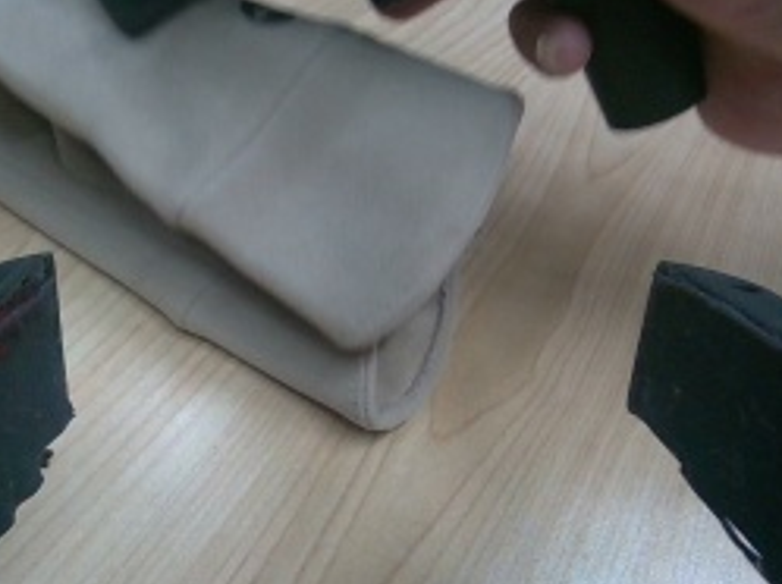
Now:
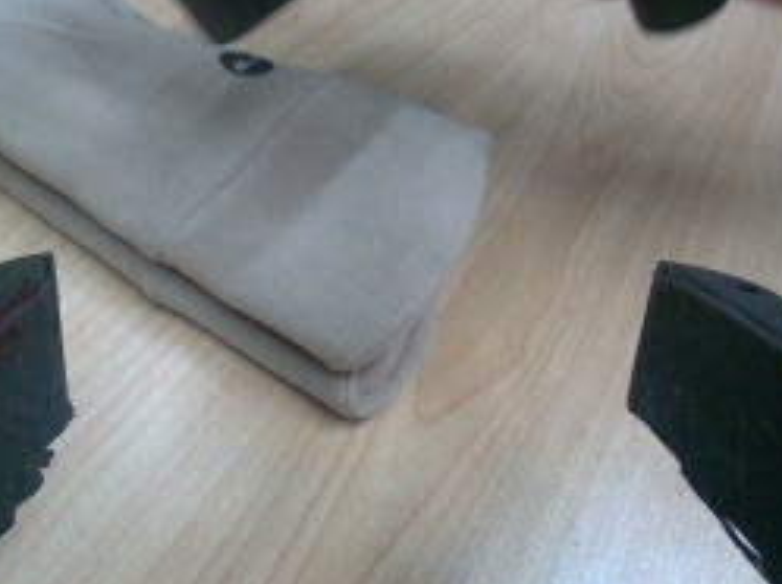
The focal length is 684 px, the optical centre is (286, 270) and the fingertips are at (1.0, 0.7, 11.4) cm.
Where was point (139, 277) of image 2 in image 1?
[167, 305]
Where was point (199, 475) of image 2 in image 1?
[223, 493]
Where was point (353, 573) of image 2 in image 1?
out of view
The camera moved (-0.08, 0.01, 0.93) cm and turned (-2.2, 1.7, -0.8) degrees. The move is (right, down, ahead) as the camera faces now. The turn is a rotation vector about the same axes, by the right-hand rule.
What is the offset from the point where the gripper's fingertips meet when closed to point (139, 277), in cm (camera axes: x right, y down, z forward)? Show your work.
Same point in image 1: (167, 305)
Lens distortion: small
Corrected for the turn = (167, 305) rotated by (2.2, -1.7, 0.8) degrees = (146, 277)
Disparity in x = 146 − 139 = 7 px, too small to triangulate
Depth ≈ 17.3 cm
Right of the camera = (x − centre x) × depth / focal length = (139 − 286) × 17.3 / 684 = -3.7 cm
Down from the camera = (y − centre y) × depth / focal length = (277 − 270) × 17.3 / 684 = 0.2 cm
Offset = (right, down, depth) − fingertips = (-3.7, 0.2, 17.3) − (1.0, 0.7, 11.4) = (-4.7, -0.5, 5.9) cm
Would closing now pinch that exact spot? no
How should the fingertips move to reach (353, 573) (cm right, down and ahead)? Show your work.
Same point in image 1: out of view, so can't triangulate
Depth ≈ 13.0 cm
Right of the camera = (x − centre x) × depth / focal length = (353 − 286) × 13.0 / 684 = 1.3 cm
Down from the camera = (y − centre y) × depth / focal length = (573 − 270) × 13.0 / 684 = 5.8 cm
Offset = (right, down, depth) − fingertips = (1.3, 5.8, 13.0) − (1.0, 0.7, 11.4) = (0.3, 5.1, 1.6) cm
Would closing now pinch that exact spot? no
